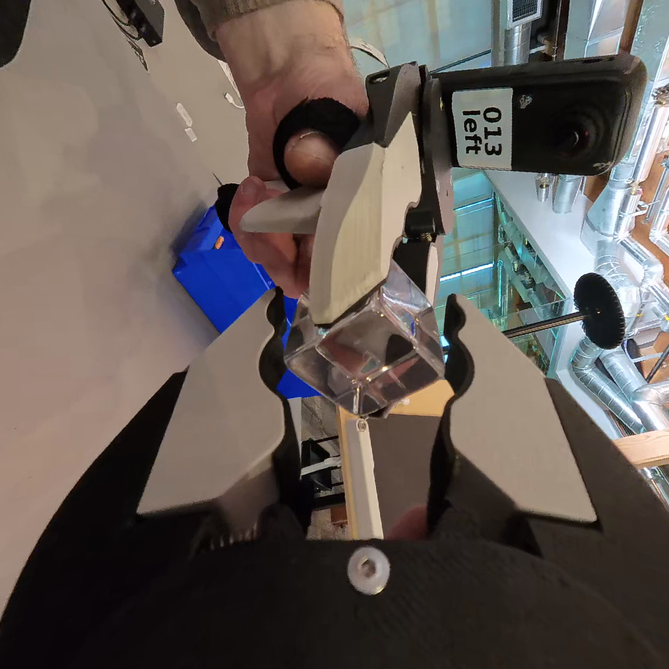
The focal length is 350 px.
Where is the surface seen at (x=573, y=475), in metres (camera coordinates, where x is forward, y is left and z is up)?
(0.063, -0.046, -0.027)

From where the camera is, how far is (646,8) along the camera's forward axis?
1938 mm

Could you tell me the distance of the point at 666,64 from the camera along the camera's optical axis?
1.971 m

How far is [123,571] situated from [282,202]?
11.0cm

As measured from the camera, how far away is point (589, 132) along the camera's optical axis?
14.0 cm

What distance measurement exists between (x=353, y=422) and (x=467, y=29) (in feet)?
18.055

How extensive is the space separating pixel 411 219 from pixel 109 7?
0.691 meters

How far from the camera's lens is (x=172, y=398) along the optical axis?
0.284 feet

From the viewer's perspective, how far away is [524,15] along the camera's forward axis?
129.25 inches

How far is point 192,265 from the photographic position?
1.392 feet

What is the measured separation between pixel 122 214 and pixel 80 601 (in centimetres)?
41.2

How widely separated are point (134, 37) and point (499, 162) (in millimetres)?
691

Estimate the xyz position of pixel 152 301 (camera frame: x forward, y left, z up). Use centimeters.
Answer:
(39.4, 19.0, 3.6)

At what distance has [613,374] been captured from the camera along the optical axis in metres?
3.091

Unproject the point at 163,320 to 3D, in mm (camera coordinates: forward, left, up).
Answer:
(405, 183, 16)

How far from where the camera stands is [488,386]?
3.29 inches

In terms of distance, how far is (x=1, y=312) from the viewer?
0.844 ft

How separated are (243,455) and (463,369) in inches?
2.36
